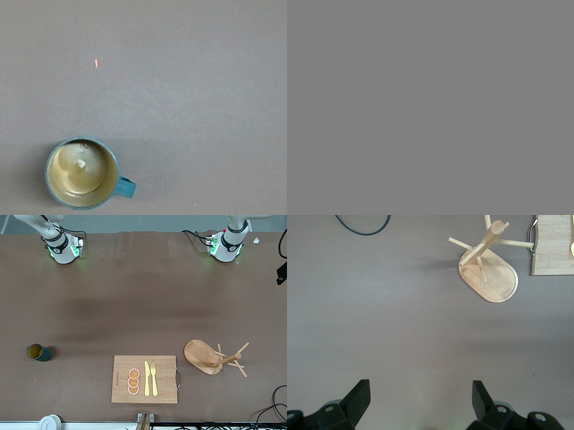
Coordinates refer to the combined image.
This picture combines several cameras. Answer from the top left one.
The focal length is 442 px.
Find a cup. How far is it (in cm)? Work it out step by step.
Position in the image: (82, 173)
Edge pixels: (46, 184), (117, 163)
Span in pixels = sqrt((117 - 46)**2 + (184 - 163)**2) = 74 px
Real span ~ 9.2 cm
Depth = focal length * real span / span in pixels = 442 * 9.2 / 74 = 55.0 cm
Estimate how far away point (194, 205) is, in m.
0.596
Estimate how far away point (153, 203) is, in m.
0.591
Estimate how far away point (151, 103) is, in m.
0.583
